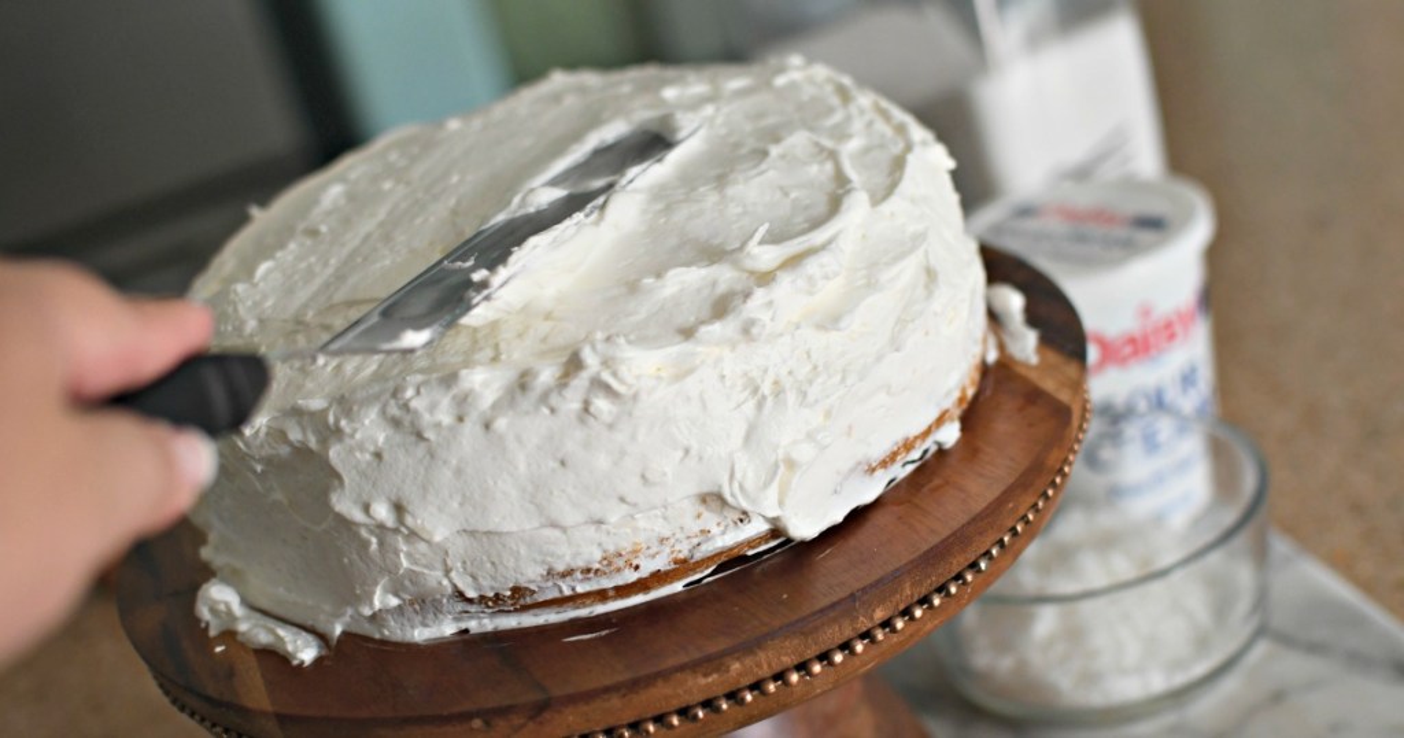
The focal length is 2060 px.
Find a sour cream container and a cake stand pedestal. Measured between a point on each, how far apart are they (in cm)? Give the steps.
Sour cream container: pixel (1129, 324), depth ≈ 86.4 cm
Cake stand pedestal: pixel (673, 635), depth ≈ 55.9 cm
Offset in the image plane ≈ 20.8 cm
Depth offset = 86.4 - 55.9 = 30.5 cm
Total distance = √(offset in the image plane² + depth offset²) = √(20.8² + 30.5²) = 36.9 cm
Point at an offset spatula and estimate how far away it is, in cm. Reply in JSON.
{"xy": [413, 302], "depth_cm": 54.2}
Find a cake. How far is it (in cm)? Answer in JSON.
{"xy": [591, 355], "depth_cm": 55.4}
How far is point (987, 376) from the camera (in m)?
0.660
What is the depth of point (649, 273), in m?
0.588
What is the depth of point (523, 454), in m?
0.561
